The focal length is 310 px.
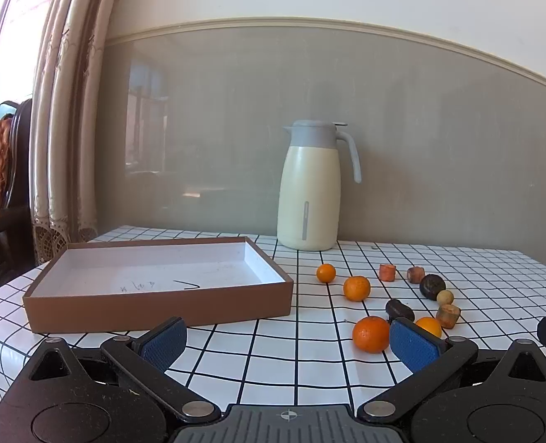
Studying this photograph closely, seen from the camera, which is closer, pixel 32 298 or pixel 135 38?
pixel 32 298

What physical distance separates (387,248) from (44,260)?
909 millimetres

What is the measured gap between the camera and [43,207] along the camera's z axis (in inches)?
26.05

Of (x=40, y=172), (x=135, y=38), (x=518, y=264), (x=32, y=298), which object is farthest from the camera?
(x=135, y=38)

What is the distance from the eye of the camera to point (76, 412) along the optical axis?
0.159 feet

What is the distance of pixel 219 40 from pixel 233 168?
357 millimetres

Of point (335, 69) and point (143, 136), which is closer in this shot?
point (335, 69)

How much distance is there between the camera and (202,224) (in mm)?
799

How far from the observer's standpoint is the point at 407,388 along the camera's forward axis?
6.3cm

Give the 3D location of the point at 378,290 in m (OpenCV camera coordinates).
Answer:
(0.166, 0.108, 0.459)

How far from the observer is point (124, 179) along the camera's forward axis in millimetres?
796

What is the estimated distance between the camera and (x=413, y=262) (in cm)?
59.8

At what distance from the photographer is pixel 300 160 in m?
0.628

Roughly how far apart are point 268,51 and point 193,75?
0.204m

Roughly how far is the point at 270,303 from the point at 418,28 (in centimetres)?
80.9

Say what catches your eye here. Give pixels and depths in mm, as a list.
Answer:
- small tan ball (445, 298): 393 mm
- empty brown shallow box (157, 306): 318 mm
- cream thermos jug (310, 187): 624 mm

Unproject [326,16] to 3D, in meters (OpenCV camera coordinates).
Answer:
(0.132, -0.549, 0.685)

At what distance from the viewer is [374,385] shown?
0.244 meters
